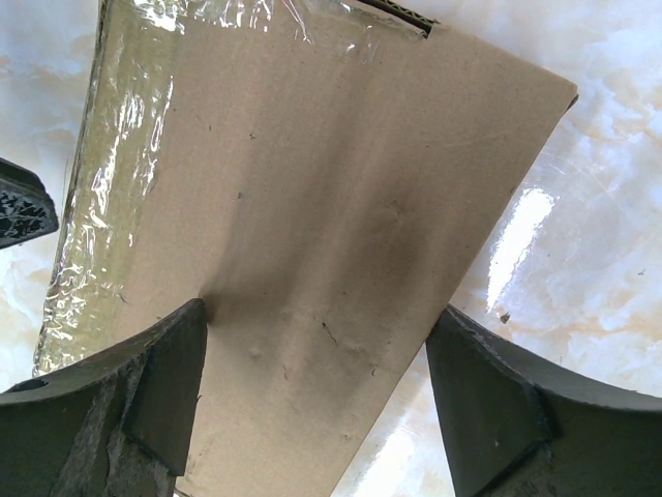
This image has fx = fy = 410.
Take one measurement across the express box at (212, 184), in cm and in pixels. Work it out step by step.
Real size ≈ 13.8 cm
Opposite edges: (86, 105), (434, 322)
Size in pixels = sqrt((434 - 86)^2 + (322 - 105)^2) = 410 px
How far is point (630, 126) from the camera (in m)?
0.129
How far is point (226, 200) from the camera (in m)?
0.131
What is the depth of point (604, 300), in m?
0.146
